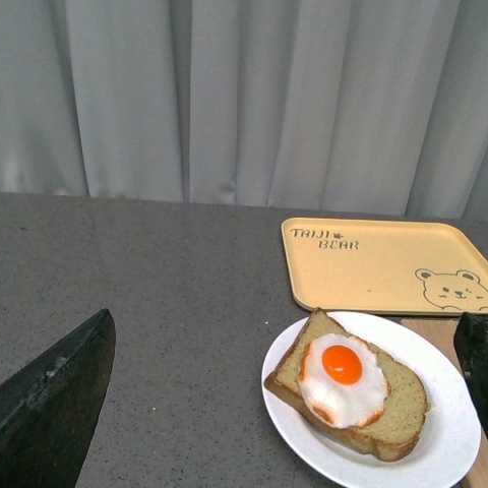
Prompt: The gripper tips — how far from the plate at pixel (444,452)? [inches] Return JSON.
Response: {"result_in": 13.0}

